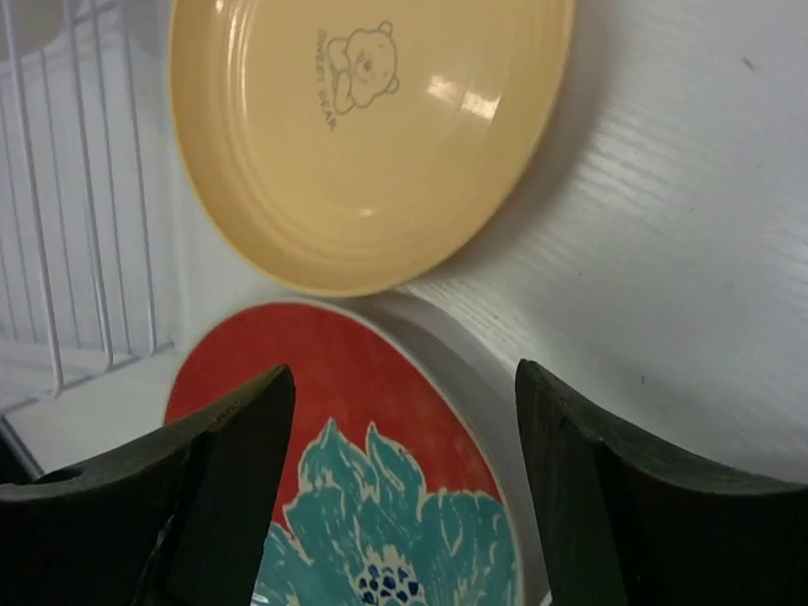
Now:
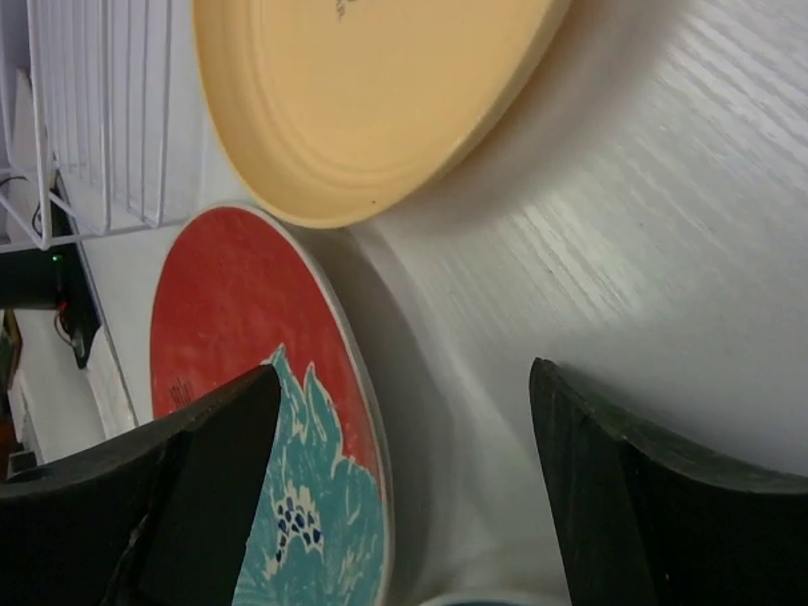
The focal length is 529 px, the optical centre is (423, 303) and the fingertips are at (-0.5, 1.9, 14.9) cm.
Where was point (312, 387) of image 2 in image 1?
[377, 445]
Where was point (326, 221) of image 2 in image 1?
[371, 288]
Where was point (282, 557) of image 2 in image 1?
out of view
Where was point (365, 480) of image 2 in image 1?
[463, 501]
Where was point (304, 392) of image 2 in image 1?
[367, 454]
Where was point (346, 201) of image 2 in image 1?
[386, 268]
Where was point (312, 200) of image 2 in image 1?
[347, 275]
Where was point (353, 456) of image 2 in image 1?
[443, 487]
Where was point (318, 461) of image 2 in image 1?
[400, 512]
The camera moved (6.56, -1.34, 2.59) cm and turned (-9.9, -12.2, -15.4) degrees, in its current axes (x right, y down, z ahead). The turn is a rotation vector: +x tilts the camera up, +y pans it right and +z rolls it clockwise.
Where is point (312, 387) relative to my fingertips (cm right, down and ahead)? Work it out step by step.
Match in image 1: (377, 445)
Lens distortion: small
Corrected for the turn = (377, 445) rotated by (9.9, 12.2, 15.4) degrees = (466, 349)
Shift in x = 466 − 312 = 154 px
Pixels from centre = 466 − 423 = 43 px
Depth = (focal length × move right − pixels from centre × move ahead) / shift = (529 × 6.56 − 43 × 2.59) / 154 = (3470.24 − 111.37) / 154 = 3358.87 / 154 = 21.8 cm
Right of the camera = (x − centre x) × depth / focal length = (312 − 423) × 21.8 / 529 = -4.6 cm
Down from the camera = (y − centre y) × depth / focal length = (387 − 303) × 21.8 / 529 = 3.5 cm
Offset = (right, down, depth) − fingertips = (-4.6, 3.5, 21.8) − (-0.5, 1.9, 14.9) = (-4.1, 1.6, 6.9) cm
Would closing now pinch that exact spot? no
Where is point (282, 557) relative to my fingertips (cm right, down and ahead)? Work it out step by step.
Match in image 1: out of view, so can't triangulate
Depth ≈ 25.1 cm
Right of the camera = (x − centre x) × depth / focal length = (282 − 423) × 25.1 / 529 = -6.7 cm
Down from the camera = (y − centre y) × depth / focal length = (557 − 303) × 25.1 / 529 = 12.1 cm
Offset = (right, down, depth) − fingertips = (-6.7, 12.1, 25.1) − (-0.5, 1.9, 14.9) = (-6.2, 10.2, 10.2) cm
Would closing now pinch that exact spot? no
